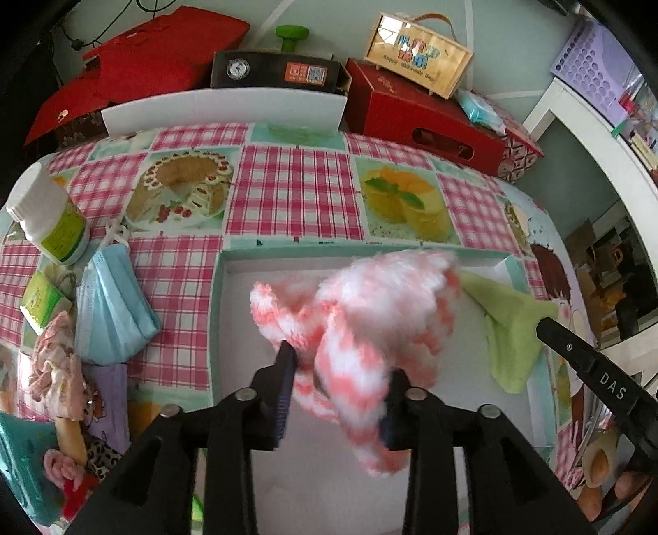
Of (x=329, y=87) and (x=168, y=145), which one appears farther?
(x=329, y=87)

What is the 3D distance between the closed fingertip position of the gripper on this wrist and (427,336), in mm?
52

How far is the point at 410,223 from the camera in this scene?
0.24 metres

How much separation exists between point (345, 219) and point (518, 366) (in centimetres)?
20.7

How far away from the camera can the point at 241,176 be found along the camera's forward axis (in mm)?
224

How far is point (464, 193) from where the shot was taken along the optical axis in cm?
29.4

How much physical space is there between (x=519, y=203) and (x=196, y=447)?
50.8cm

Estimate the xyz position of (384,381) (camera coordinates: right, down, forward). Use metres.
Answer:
(0.021, 0.036, 0.086)

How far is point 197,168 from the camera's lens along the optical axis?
216 mm

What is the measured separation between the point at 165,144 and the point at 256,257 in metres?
0.21

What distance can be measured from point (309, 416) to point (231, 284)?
10.4 cm

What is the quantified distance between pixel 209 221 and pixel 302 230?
82 mm

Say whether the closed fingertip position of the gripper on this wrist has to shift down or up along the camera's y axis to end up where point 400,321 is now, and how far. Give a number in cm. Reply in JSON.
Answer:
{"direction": "up", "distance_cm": 1.8}

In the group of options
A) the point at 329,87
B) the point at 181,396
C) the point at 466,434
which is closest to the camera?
the point at 466,434

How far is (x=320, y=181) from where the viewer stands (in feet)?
0.79

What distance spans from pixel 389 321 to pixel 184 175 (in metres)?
0.24

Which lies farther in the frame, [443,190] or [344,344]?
[443,190]

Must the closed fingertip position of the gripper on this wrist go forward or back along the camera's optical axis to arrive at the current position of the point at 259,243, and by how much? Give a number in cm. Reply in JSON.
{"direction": "forward", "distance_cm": 6.6}

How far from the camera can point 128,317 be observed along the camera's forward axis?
0.13 meters

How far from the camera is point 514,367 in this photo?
0.17m

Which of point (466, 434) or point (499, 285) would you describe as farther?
point (499, 285)

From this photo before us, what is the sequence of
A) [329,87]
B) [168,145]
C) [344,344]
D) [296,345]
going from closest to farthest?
[344,344], [296,345], [168,145], [329,87]

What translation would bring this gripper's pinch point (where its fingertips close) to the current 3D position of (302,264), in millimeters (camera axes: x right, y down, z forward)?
(-18, -48, 53)

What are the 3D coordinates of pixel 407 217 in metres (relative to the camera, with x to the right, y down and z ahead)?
(0.082, -0.068, 0.246)

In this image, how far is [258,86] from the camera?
0.26 metres

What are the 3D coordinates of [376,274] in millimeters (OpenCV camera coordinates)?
(23, -4, 118)

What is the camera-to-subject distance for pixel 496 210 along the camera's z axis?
0.992 ft
